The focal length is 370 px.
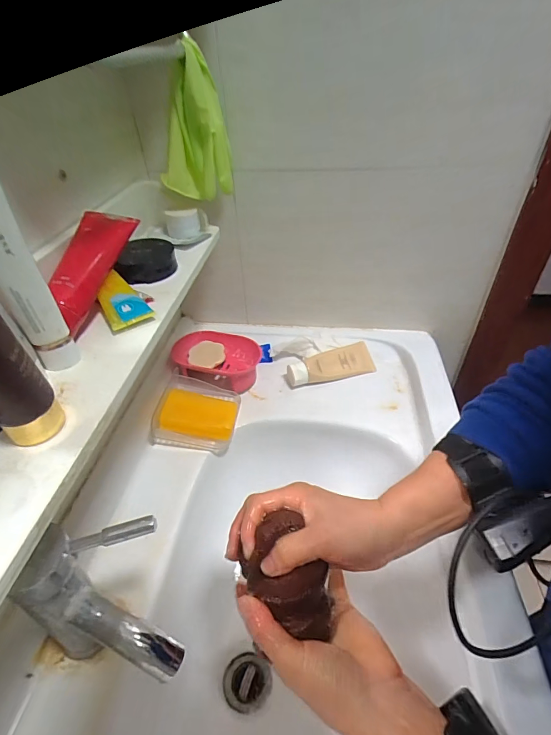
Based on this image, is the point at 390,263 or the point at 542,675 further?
the point at 390,263

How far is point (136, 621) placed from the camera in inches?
11.94

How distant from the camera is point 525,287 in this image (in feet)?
2.095

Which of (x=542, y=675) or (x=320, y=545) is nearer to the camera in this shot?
(x=320, y=545)

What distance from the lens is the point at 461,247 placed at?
61.6cm

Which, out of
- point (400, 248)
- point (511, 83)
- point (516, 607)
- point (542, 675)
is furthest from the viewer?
point (400, 248)

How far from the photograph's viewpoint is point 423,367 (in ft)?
2.183

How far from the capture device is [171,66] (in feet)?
1.293

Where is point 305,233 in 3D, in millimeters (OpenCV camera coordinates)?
(49, -215, 595)

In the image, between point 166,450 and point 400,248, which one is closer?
point 166,450

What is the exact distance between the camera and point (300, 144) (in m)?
0.493

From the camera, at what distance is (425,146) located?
19.79 inches

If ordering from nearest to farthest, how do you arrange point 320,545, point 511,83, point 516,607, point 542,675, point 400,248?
point 320,545 → point 542,675 → point 516,607 → point 511,83 → point 400,248

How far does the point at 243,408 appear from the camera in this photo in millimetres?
614

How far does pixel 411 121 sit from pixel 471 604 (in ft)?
1.786

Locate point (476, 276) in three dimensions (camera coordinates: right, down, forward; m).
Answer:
(0.351, -0.159, 0.645)

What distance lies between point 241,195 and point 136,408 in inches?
14.90

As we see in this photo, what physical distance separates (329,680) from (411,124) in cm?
56.9

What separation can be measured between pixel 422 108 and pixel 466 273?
0.306 m

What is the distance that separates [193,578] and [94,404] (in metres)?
0.336

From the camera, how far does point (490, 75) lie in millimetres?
420

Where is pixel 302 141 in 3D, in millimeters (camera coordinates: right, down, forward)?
(36, -296, 486)

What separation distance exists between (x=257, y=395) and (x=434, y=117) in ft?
1.514
